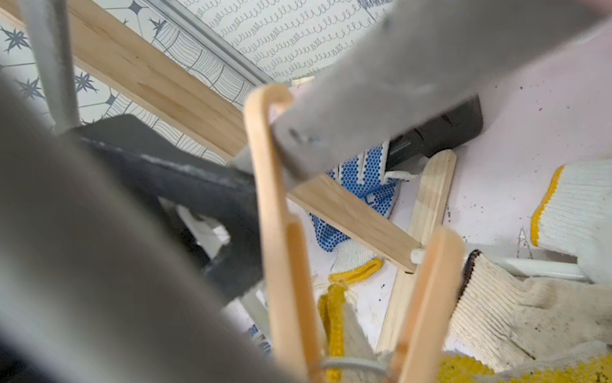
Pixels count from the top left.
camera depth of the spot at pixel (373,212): 349 millimeters
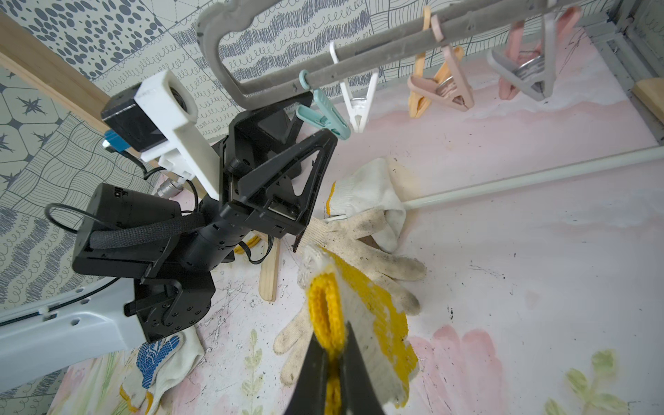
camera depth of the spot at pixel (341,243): 359 millimeters
